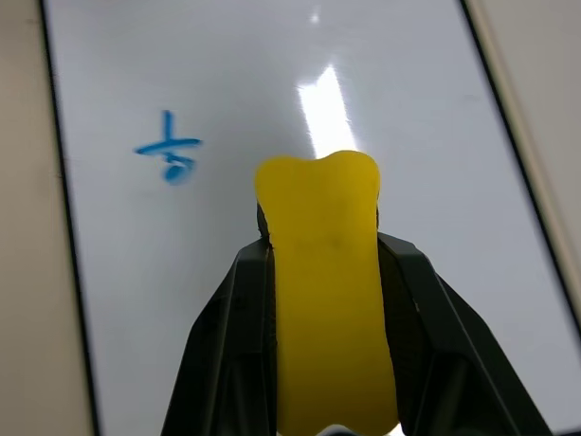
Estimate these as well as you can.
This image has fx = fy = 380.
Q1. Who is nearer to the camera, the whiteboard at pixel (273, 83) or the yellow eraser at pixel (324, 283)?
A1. Looking at the whiteboard at pixel (273, 83) and the yellow eraser at pixel (324, 283), what sits nearer the lens is the yellow eraser.

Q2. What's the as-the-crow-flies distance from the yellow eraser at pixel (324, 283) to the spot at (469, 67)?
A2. The Euclidean distance from the yellow eraser at pixel (324, 283) to the spot at (469, 67) measures 13.2 centimeters.

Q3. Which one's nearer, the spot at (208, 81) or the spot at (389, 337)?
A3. Looking at the spot at (208, 81) and the spot at (389, 337), the camera sits closer to the spot at (389, 337).

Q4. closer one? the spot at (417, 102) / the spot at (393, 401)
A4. Comparing how far the spot at (417, 102) and the spot at (393, 401) are from the camera, the nearer is the spot at (393, 401).

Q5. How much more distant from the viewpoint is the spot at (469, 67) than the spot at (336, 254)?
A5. The distance from the camera to the spot at (469, 67) exceeds that to the spot at (336, 254) by 7.8 centimeters.

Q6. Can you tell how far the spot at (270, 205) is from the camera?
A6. From the lens, the spot at (270, 205) is about 8.7 centimeters away.

